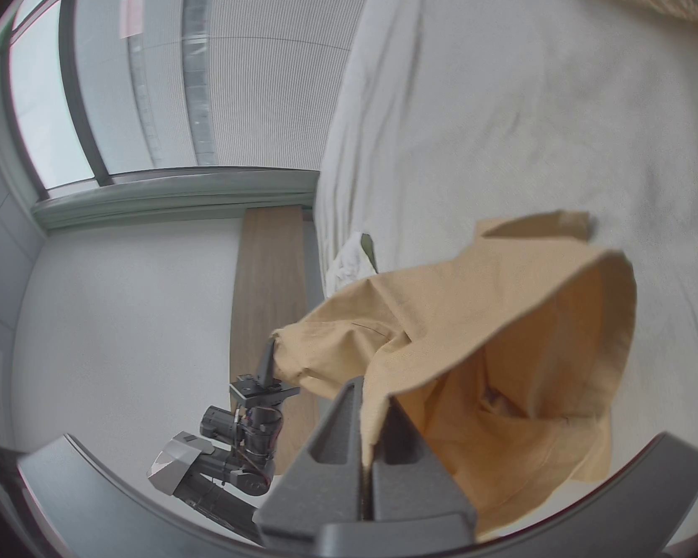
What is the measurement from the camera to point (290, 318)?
106.4 centimetres

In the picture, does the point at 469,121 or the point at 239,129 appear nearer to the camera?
the point at 469,121

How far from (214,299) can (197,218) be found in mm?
661

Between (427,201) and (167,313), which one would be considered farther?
(167,313)

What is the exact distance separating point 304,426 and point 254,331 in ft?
1.597

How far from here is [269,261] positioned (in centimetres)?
120.8

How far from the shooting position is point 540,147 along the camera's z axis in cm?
12.7

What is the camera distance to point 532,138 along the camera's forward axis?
0.132 m

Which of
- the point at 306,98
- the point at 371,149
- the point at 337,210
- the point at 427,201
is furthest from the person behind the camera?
the point at 306,98

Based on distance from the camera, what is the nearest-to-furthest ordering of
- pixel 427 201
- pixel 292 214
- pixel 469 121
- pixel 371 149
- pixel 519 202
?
1. pixel 519 202
2. pixel 469 121
3. pixel 427 201
4. pixel 371 149
5. pixel 292 214

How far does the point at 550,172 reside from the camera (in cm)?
12.5

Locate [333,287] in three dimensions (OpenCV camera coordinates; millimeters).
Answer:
(-47, 25, 668)

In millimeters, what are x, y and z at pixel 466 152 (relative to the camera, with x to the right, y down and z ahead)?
(140, -151, 213)

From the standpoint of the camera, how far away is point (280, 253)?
4.082 ft

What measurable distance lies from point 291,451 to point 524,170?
111.1cm

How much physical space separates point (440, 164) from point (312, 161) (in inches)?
47.71

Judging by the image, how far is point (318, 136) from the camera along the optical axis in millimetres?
1120

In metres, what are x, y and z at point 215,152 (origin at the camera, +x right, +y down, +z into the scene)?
(-0.829, -0.756, 1.091)

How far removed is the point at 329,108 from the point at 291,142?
300 mm

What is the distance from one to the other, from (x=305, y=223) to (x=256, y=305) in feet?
2.309

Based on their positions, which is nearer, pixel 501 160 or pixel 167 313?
pixel 501 160

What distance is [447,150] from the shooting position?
0.244 m

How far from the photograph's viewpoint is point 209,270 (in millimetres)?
1183
